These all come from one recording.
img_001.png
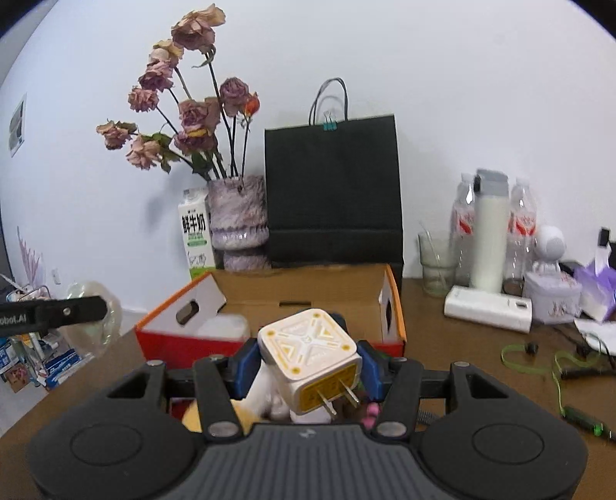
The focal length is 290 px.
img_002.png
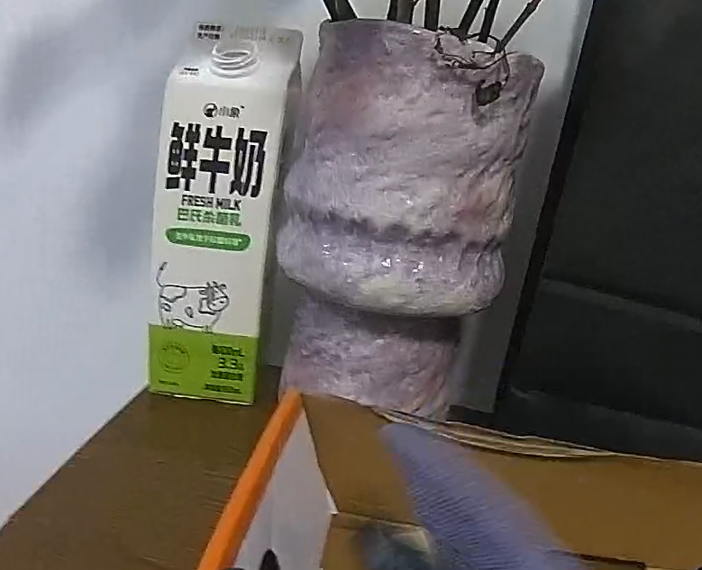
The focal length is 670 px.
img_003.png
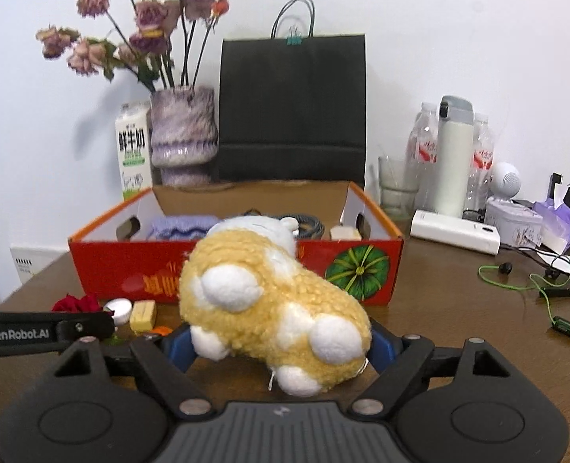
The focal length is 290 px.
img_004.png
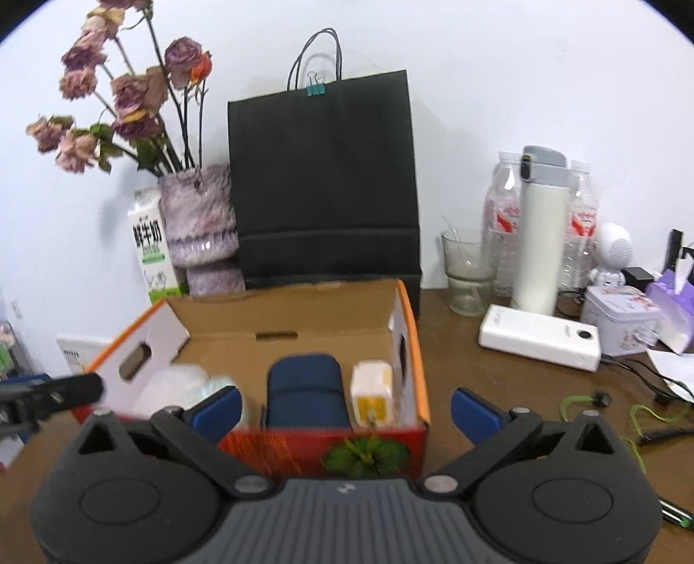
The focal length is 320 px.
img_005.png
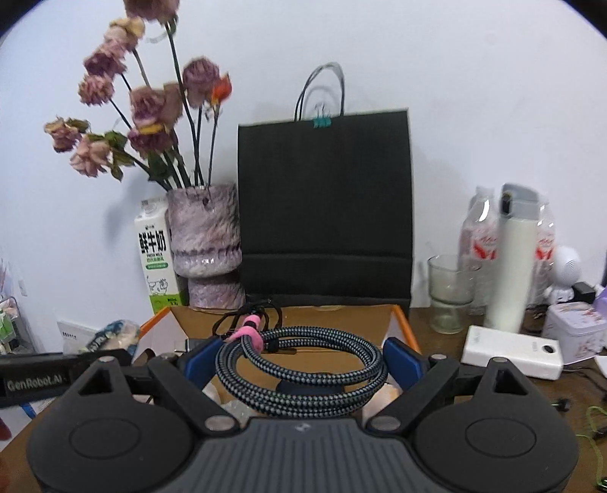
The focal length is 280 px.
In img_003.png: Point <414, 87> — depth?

52.4 cm

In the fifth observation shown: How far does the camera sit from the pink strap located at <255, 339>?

14.0 cm

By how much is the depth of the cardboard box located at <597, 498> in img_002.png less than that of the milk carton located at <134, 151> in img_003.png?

22.7 cm

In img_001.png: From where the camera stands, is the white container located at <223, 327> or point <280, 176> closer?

the white container located at <223, 327>

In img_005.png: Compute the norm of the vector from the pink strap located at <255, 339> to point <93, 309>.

91.8 cm

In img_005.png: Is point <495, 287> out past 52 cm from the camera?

no

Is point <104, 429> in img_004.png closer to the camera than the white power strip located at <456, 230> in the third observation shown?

yes

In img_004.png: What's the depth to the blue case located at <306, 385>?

28.1 cm

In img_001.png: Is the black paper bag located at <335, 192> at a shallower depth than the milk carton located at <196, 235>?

yes

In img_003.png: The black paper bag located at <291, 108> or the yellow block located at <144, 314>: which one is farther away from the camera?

the black paper bag

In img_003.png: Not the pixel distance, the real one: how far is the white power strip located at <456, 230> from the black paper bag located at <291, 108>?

33.5 cm

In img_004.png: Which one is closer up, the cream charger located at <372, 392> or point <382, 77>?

the cream charger located at <372, 392>

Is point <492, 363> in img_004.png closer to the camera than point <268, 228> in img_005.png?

yes

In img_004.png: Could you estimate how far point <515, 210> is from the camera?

41.0 cm

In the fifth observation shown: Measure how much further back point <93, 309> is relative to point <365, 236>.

36.2 cm

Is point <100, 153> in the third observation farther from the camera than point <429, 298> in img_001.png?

yes

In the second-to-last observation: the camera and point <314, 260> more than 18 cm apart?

yes

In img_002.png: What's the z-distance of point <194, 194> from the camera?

39.4 cm

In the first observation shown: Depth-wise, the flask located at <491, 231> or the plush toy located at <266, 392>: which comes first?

the plush toy

